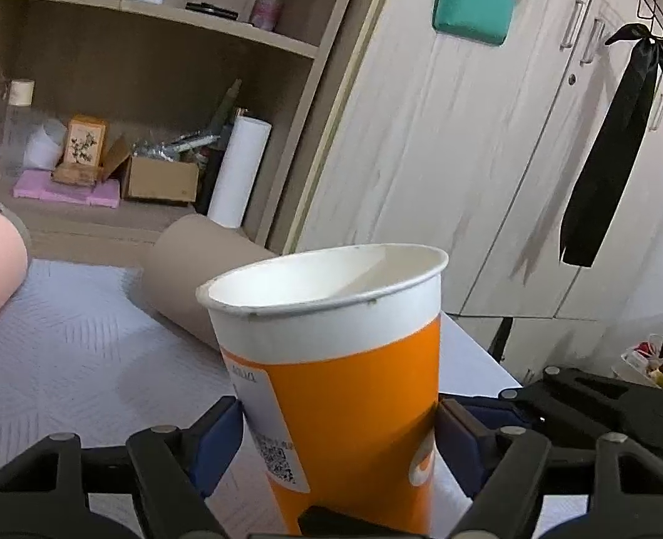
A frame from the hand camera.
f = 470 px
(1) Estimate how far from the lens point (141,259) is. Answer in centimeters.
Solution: Approx. 62.1 cm.
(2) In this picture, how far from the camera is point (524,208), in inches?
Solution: Approx. 32.5 in.
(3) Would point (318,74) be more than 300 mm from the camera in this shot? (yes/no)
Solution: Yes.
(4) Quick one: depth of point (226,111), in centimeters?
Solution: Approx. 82.7 cm.
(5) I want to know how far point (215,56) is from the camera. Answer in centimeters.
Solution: Approx. 79.7 cm.
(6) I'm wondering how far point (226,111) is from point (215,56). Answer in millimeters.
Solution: Approx. 113 mm.
